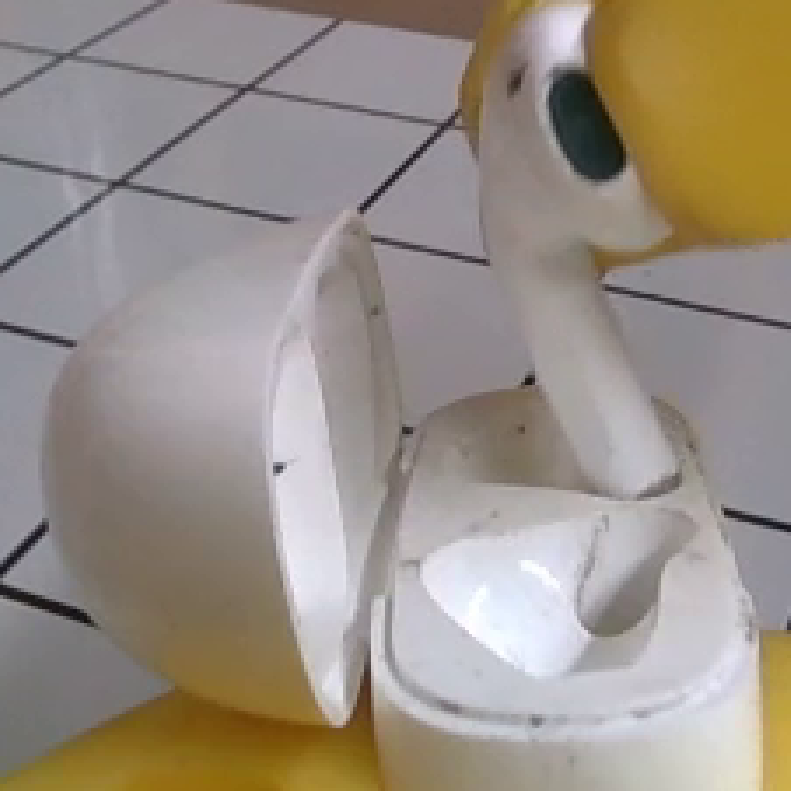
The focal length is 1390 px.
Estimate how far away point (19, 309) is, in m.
0.47
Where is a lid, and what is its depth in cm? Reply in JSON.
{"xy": [225, 421], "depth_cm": 6.5}
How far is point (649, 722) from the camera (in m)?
0.06
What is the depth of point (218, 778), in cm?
6.8
